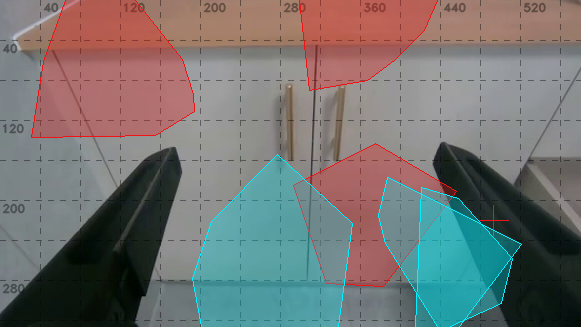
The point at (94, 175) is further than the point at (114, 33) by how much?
about 17.8 centimeters
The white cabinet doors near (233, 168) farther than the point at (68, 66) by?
about 13.2 centimeters
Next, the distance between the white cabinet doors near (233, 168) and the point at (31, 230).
about 34.0 centimeters
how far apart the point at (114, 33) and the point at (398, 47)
about 41.1 centimeters
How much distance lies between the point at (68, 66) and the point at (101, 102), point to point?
about 7.0 centimeters
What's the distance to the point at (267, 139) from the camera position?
about 61.4 centimeters
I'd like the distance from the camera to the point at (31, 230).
about 52.5 centimeters
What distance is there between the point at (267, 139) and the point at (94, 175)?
about 36.2 centimeters
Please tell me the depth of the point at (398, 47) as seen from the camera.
about 49.8 centimeters
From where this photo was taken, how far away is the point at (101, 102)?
about 57.1 centimeters
